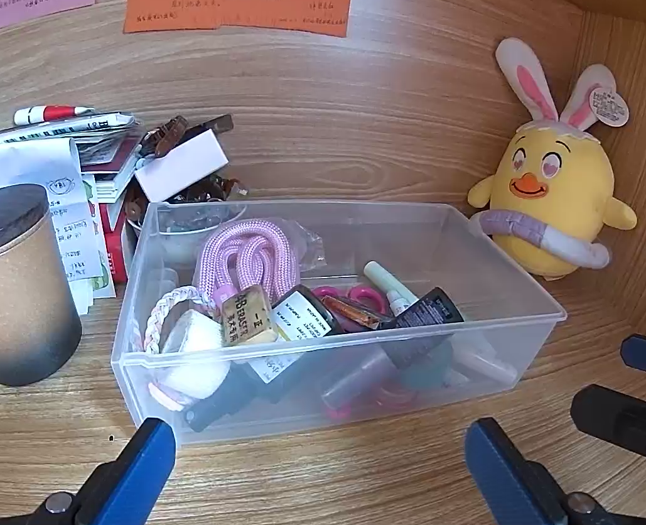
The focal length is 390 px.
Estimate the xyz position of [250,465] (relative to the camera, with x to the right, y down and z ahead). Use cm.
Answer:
(-3.9, 10.7, 18.3)

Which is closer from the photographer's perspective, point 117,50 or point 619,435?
point 619,435

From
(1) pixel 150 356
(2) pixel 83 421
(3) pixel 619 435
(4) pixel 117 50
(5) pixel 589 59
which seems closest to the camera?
(3) pixel 619 435

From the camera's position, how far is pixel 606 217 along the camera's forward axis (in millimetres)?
321

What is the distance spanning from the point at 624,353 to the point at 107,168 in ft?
1.14

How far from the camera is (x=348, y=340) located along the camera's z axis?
16.8 cm

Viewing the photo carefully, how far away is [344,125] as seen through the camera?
387 mm

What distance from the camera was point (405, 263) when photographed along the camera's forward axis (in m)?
0.36

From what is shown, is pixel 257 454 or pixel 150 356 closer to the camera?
pixel 150 356

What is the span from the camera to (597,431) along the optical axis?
0.10 metres

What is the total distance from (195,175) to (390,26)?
0.25 metres

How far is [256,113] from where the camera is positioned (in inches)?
14.03

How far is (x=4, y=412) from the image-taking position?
0.17 m

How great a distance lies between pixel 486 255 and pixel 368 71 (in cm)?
22.0

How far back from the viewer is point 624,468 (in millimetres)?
187

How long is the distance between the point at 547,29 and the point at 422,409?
474mm

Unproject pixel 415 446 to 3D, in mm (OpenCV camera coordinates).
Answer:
(56, 107, 204)

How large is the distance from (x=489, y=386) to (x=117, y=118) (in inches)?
12.55

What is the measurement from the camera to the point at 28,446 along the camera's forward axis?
16.0cm

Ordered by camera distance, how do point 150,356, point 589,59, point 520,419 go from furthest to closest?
point 589,59 → point 520,419 → point 150,356

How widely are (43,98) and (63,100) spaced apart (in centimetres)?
2.2

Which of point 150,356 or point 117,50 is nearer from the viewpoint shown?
point 150,356

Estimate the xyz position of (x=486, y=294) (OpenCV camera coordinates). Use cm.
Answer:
(13.1, 2.2, 28.8)
